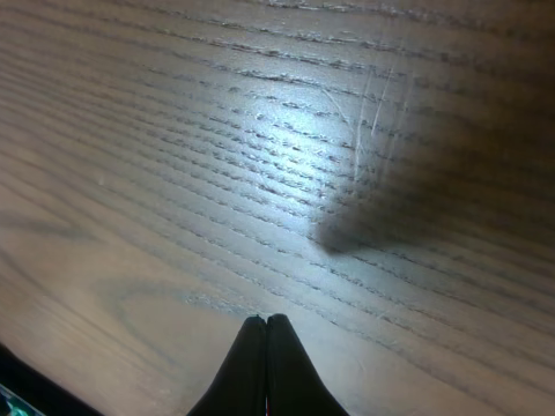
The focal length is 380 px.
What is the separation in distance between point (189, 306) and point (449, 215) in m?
0.105

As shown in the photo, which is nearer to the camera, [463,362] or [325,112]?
[325,112]

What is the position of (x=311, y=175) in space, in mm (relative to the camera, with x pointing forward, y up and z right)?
(94, 8, 8)

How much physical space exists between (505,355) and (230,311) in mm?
86

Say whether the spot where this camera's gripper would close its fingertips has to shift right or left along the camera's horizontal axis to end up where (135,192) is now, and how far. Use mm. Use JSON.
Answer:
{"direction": "left", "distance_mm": 44}

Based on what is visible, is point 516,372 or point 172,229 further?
point 172,229

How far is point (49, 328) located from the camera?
23.5 centimetres

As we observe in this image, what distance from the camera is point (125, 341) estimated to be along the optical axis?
0.634 feet

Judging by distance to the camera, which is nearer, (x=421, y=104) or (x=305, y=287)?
(x=421, y=104)

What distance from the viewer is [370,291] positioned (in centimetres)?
10.6

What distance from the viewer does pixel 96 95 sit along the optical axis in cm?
11.1

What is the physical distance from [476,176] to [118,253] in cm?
13.2

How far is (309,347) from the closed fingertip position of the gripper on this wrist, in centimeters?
4.1

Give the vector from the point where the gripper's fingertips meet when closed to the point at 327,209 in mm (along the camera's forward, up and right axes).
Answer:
(3, 34, 17)

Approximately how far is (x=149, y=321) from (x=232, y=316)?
5.4 cm

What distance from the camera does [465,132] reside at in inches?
2.94

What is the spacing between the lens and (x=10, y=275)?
21.7 cm

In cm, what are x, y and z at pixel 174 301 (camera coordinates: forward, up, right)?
(15.2, -3.8, -4.2)

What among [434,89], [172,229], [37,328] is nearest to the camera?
[434,89]

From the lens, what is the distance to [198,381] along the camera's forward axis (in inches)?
7.12

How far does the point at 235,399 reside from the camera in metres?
0.057

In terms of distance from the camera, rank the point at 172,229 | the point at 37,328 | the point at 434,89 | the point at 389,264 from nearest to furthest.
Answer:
the point at 434,89 < the point at 389,264 < the point at 172,229 < the point at 37,328

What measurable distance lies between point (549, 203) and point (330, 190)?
0.045m

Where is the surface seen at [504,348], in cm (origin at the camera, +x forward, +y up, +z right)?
(9.7, -3.5, 5.7)

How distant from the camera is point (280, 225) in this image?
107 mm

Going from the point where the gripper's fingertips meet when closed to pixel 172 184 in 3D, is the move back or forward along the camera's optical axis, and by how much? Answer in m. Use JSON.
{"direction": "forward", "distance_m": 0.022}
